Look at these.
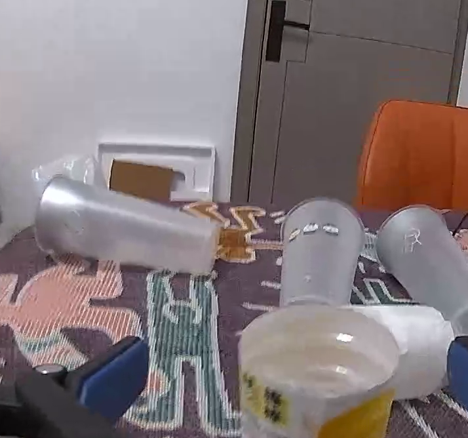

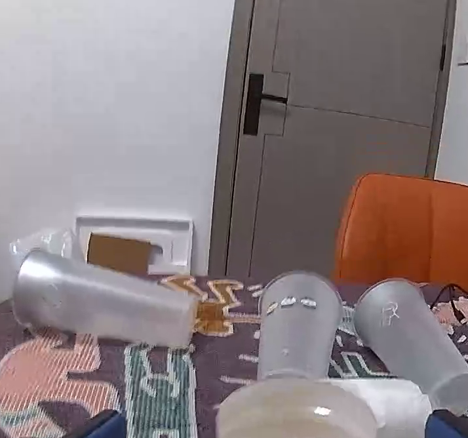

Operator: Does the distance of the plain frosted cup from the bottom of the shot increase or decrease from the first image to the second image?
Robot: decrease
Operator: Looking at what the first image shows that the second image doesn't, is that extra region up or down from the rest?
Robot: down
